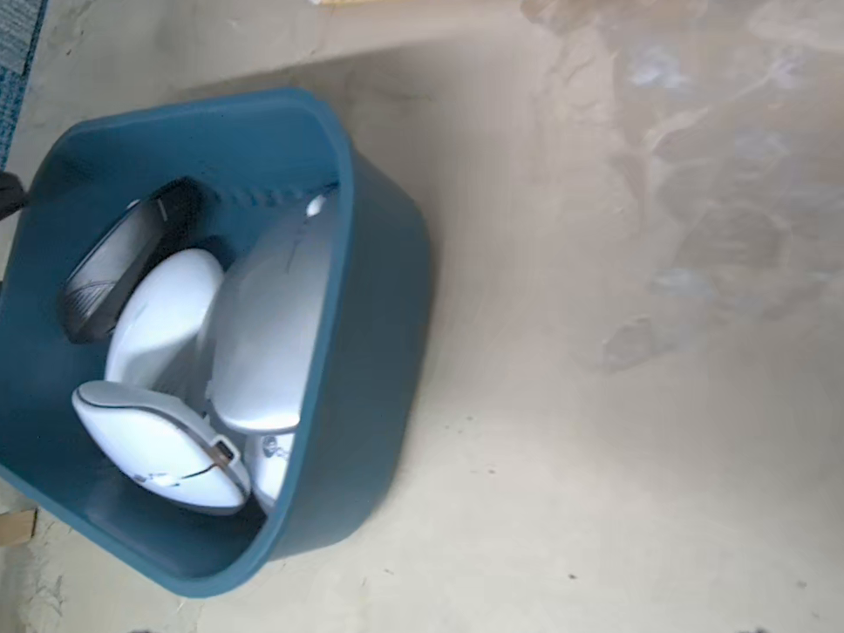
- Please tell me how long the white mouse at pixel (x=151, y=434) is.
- 81 mm.
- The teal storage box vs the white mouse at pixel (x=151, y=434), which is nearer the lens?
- The white mouse.
